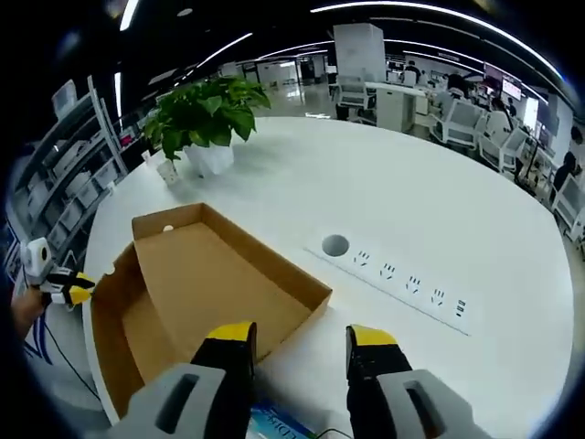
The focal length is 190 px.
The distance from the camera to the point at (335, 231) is 0.310 meters.
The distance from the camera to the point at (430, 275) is 0.230 meters.
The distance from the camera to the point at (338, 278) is 0.255 meters.
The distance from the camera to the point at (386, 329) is 0.196 meters.
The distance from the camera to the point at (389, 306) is 0.215 meters.
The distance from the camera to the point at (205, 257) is 0.261 meters.
